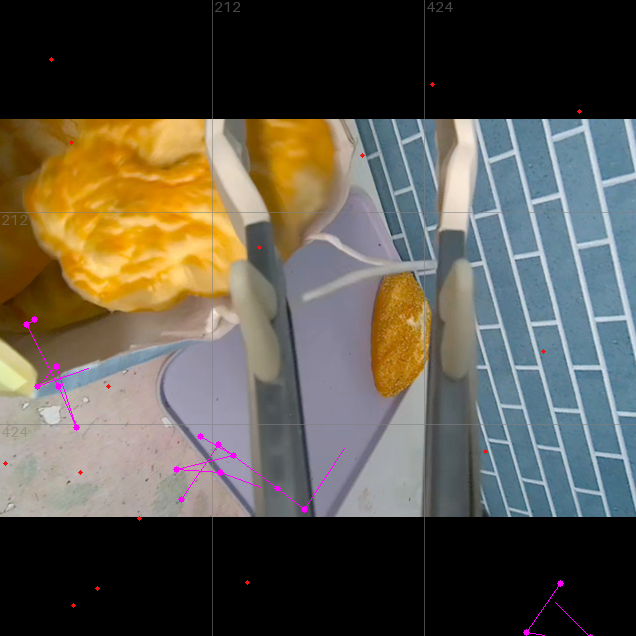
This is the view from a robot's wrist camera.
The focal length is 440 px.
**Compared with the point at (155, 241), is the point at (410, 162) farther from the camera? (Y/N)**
Y

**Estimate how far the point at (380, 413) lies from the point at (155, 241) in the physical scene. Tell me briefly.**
Straight line: 509 mm.

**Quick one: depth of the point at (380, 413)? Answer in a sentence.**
That's 654 mm.

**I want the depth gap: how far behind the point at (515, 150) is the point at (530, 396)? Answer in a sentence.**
The gap is 121 mm.

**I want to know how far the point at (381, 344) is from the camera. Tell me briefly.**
Looks like 600 mm.

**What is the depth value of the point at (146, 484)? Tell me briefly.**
436 mm or so.

